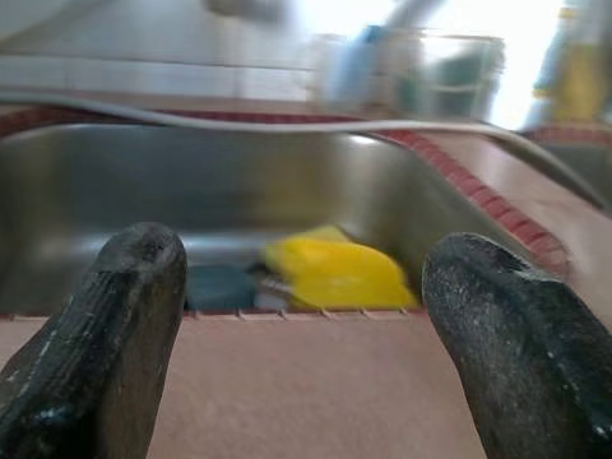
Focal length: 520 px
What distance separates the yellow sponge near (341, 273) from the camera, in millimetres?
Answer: Roughly 473 millimetres from the viewpoint.
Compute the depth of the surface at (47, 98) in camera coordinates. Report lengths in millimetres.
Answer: Maybe 483 millimetres.
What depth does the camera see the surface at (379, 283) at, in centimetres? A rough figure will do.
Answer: Depth: 46 centimetres.
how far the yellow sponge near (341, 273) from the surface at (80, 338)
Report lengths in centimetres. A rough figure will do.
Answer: It comes to 42 centimetres.
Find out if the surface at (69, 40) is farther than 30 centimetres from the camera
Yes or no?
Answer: yes
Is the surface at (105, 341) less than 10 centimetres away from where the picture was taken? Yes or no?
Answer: yes
